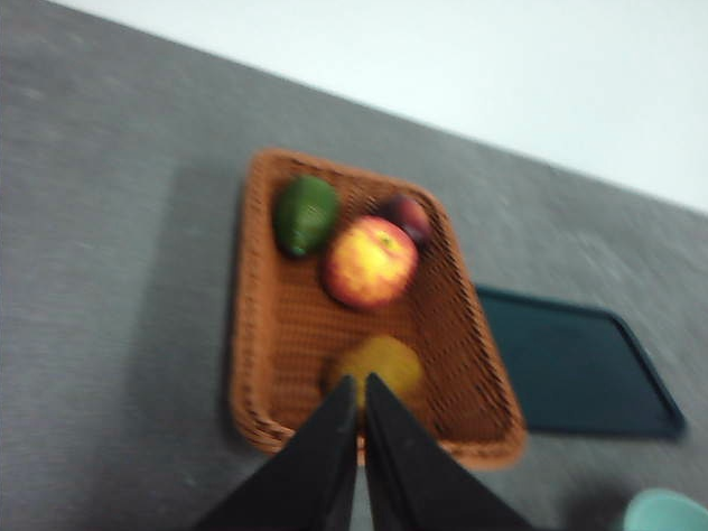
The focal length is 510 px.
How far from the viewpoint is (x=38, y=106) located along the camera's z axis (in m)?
0.47

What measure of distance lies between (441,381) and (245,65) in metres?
0.51

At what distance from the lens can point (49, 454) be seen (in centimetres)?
28.0

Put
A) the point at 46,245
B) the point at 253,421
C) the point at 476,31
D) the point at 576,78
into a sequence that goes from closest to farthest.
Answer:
the point at 253,421
the point at 46,245
the point at 476,31
the point at 576,78

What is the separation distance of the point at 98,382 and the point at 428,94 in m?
0.62

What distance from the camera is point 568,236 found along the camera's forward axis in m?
0.71

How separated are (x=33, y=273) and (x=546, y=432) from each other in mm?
414

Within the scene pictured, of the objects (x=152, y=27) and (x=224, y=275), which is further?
(x=152, y=27)

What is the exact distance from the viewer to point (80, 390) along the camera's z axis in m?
0.31

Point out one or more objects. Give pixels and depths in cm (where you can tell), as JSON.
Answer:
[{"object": "yellowish fruit", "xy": [381, 368]}, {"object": "apple", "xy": [372, 262], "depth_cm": 38.9}]

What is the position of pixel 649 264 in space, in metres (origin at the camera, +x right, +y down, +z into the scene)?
(0.432, -0.001, 0.743)

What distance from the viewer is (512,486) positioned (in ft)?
1.25

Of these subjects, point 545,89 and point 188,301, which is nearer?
point 188,301

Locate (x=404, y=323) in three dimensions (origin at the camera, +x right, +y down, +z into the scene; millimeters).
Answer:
(45, 51, 448)

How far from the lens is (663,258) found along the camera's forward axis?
781 mm

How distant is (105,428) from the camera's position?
0.30 meters

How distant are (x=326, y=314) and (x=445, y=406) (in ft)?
0.39

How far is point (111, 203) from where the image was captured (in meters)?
0.42
